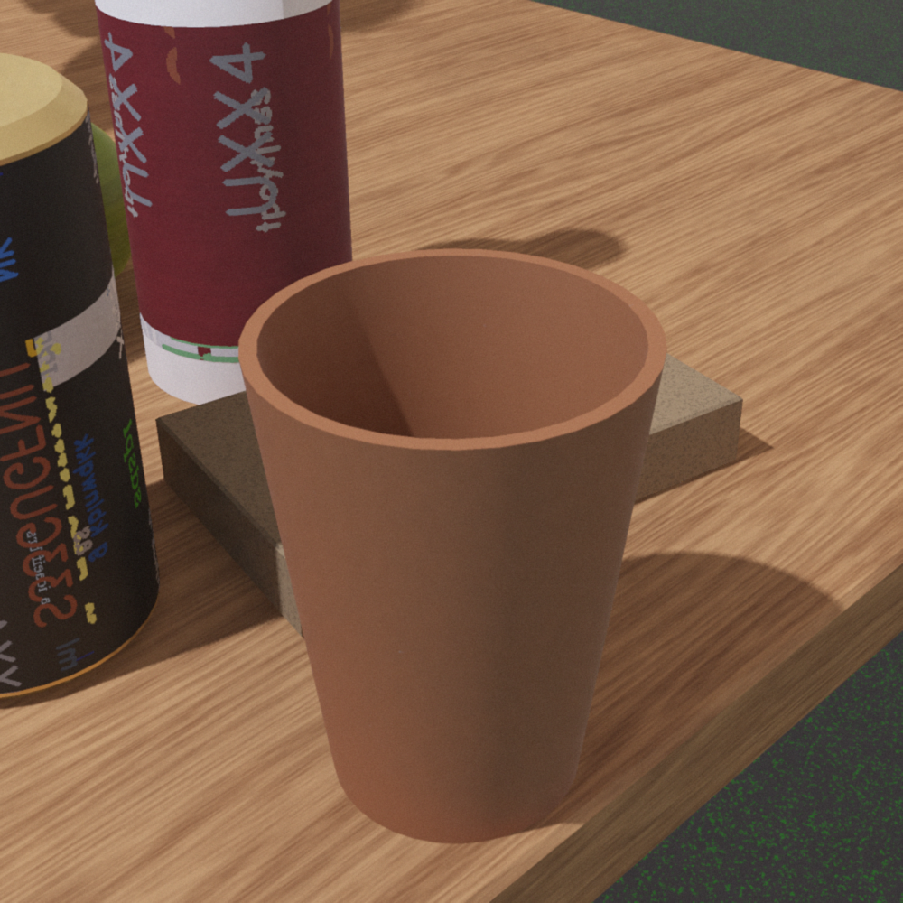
width of the cup: 61 mm
the cup real-world length: 108 mm
